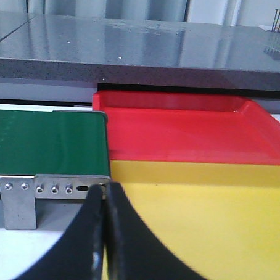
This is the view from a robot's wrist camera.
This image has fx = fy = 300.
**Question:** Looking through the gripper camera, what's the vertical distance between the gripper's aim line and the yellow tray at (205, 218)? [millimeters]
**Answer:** Jog 157 mm down.

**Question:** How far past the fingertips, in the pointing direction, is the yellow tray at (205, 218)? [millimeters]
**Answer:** 199 mm more.

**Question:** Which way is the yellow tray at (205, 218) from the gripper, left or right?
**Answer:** Right!

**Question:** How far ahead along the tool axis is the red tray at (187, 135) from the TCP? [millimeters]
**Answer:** I'd say 400 mm.

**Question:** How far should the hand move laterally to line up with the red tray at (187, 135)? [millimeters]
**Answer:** 140 mm to the right or so.

